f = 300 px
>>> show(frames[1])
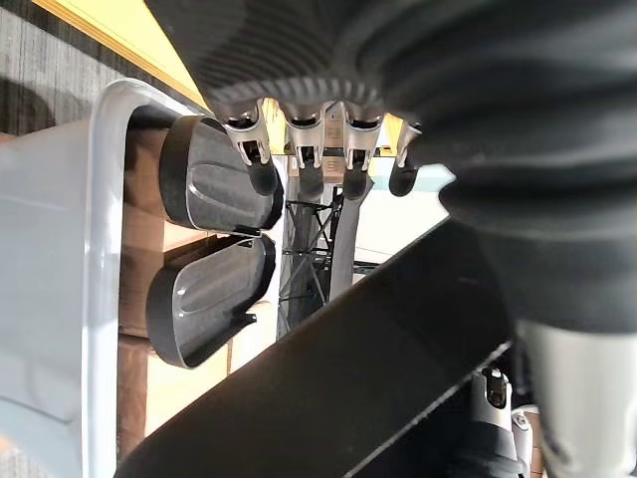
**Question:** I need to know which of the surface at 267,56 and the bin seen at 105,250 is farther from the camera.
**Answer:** The bin seen at 105,250.

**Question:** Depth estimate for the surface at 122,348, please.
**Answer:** Roughly 36.7 centimeters.

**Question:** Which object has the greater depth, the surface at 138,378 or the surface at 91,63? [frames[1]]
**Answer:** The surface at 91,63.

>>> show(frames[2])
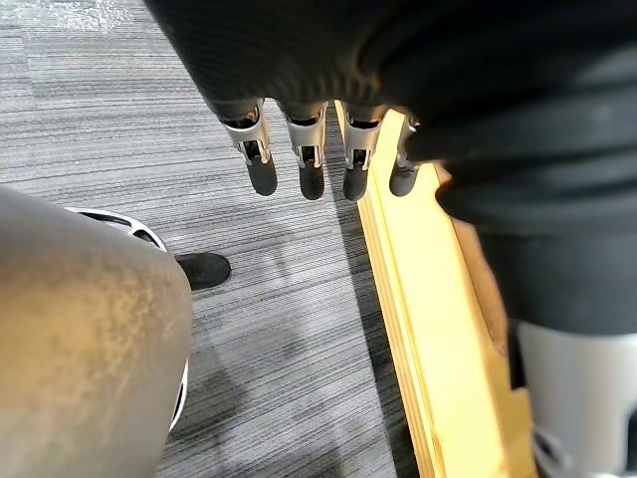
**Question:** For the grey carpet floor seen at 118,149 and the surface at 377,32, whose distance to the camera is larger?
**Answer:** The grey carpet floor seen at 118,149.

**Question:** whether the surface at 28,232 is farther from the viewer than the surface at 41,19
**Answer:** No.

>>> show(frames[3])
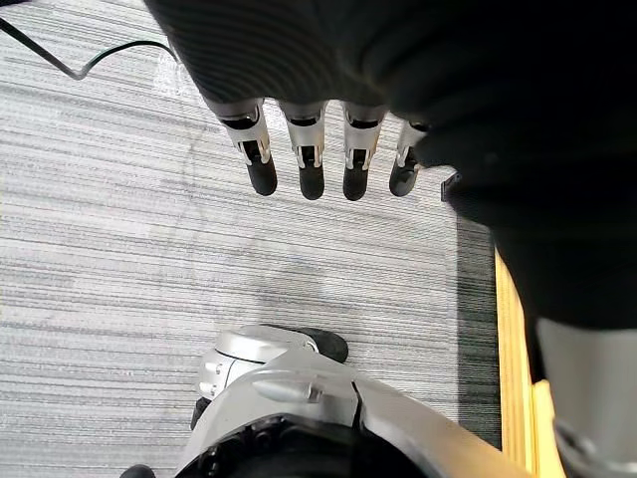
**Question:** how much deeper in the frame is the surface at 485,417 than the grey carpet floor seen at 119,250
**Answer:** Roughly 9.8 centimeters.

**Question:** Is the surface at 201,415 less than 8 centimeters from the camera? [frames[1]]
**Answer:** No.

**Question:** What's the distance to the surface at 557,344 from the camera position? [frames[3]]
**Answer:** Roughly 6.2 centimeters.

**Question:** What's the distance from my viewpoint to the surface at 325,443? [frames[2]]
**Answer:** Roughly 61.6 centimeters.

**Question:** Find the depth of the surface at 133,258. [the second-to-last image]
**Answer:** Roughly 12.8 centimeters.

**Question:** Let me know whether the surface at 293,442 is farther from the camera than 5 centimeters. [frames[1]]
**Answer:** Yes.

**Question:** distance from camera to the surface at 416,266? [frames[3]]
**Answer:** Roughly 67.1 centimeters.

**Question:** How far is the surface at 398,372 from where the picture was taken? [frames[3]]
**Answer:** Roughly 60.9 centimeters.

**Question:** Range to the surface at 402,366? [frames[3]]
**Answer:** Roughly 61.4 centimeters.

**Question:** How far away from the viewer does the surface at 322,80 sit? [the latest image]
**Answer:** Roughly 8.1 centimeters.

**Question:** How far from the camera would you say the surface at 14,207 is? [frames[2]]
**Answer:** Roughly 9.5 centimeters.

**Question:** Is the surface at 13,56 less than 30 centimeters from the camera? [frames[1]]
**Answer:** No.

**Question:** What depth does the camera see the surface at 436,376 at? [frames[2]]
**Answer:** Roughly 49.3 centimeters.

